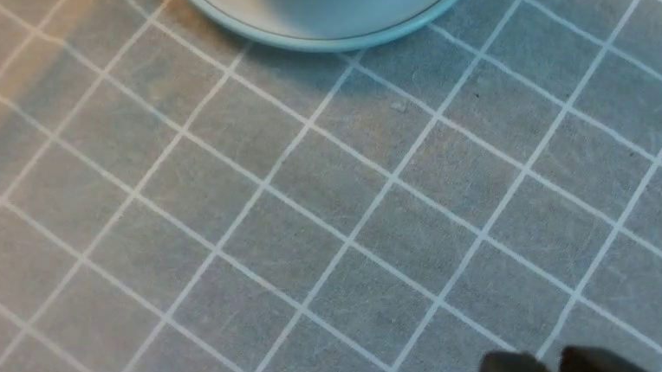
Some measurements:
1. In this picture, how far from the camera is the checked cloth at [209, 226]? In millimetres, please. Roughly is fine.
Roughly 364 millimeters
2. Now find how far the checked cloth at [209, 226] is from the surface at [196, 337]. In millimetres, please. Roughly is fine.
Roughly 52 millimeters
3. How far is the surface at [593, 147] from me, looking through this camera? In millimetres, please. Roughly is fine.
Roughly 391 millimeters
